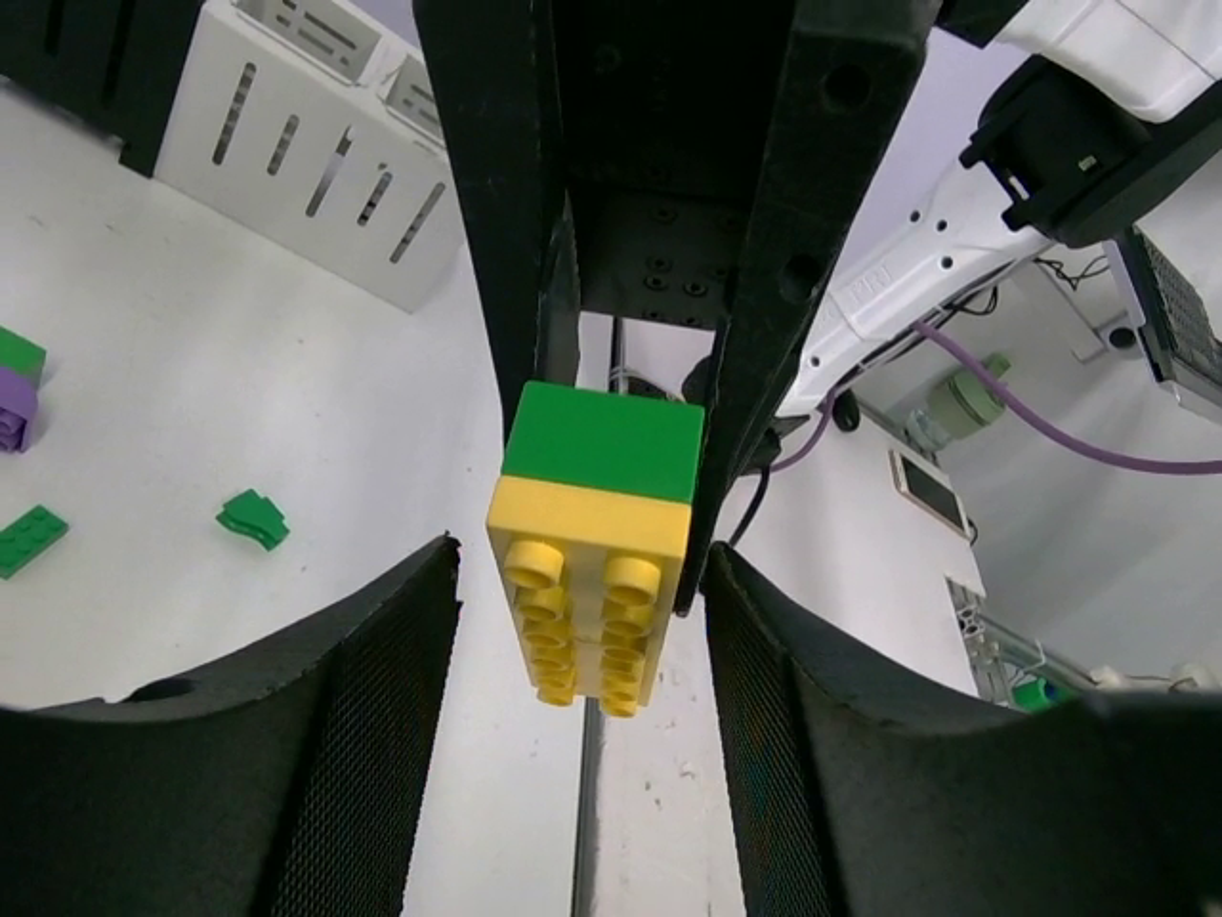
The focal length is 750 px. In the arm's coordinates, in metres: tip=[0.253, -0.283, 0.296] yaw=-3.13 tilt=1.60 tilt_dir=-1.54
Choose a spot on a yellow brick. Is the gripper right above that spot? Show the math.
Yellow brick: pixel (581, 593)
Where the gripper would land: (578, 551)
Gap right in the image ≈ -0.006 m
Gap up in the image ≈ -0.017 m
Image right, in the arm's axes = (cos(yaw), sin(yaw)) = (cos(-3.13), sin(-3.13)) = (-1.000, -0.012)
Image up, in the arm's axes = (-sin(yaw), cos(yaw)) = (0.012, -1.000)
Move = gap right × image right + gap up × image up = -0.006 × (-1.000, -0.012) + (-0.017) × (0.012, -1.000) = (0.006, 0.017) m
New position = tip + move = (0.253, -0.283) + (0.006, 0.017) = (0.259, -0.266) m
Length of the move = √(0.006² + 0.017²) = 0.018 m
Lined up (within 0.02 m)? 0.018 < 0.02, so yes
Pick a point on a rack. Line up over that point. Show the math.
Rack: pixel (325, 151)
Where the gripper would land: (578, 551)
Gap right in the image ≈ -0.088 m
Gap up in the image ≈ 0.371 m
Image right, in the arm's axes = (cos(yaw), sin(yaw)) = (cos(-3.13), sin(-3.13)) = (-1.000, -0.012)
Image up, in the arm's axes = (-sin(yaw), cos(yaw)) = (0.012, -1.000)
Move = gap right × image right + gap up × image up = -0.088 × (-1.000, -0.012) + 0.371 × (0.012, -1.000) = (0.092, -0.370) m
New position = tip + move = (0.253, -0.283) + (0.092, -0.370) = (0.345, -0.653) m
Length of the move = √(0.092² + (-0.370)²) = 0.381 m
Lined up already (within 0.02 m)? 0.381 ≥ 0.02, so no
